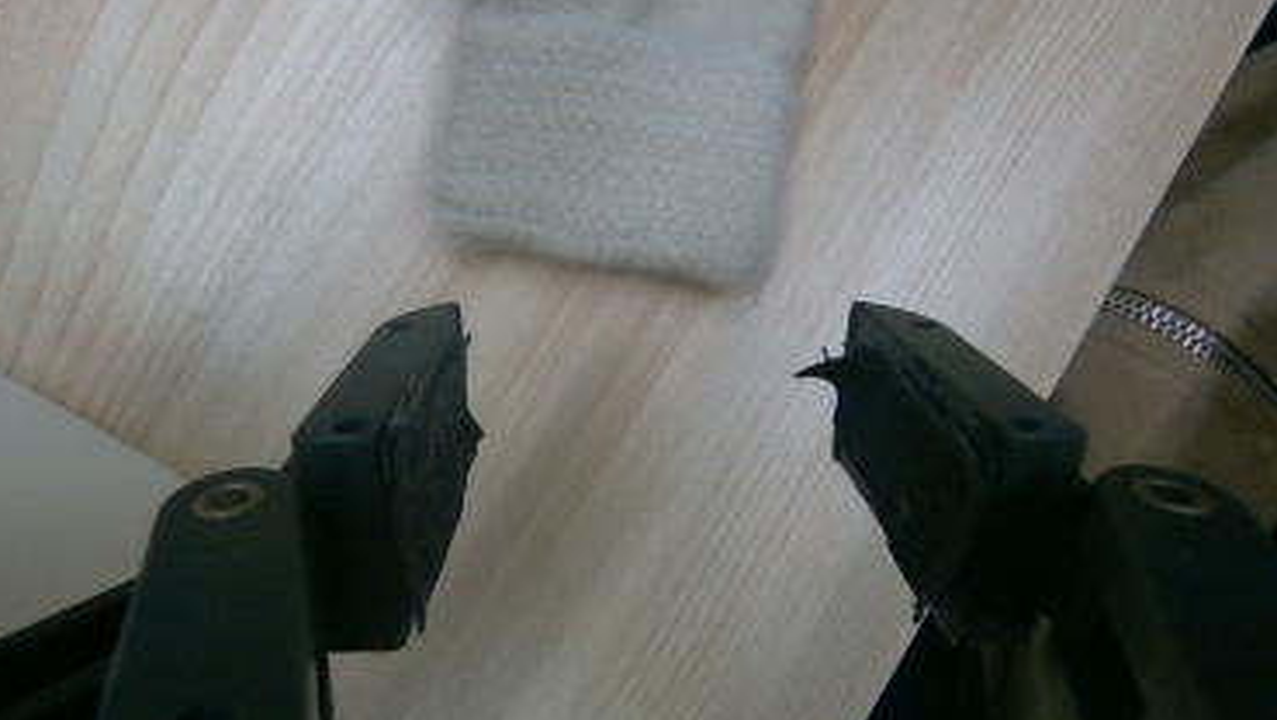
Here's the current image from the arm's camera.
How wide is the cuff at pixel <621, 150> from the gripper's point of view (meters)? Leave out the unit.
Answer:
0.050
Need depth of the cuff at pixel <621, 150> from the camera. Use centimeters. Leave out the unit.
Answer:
16.2
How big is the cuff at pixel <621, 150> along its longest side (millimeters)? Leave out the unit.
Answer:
76
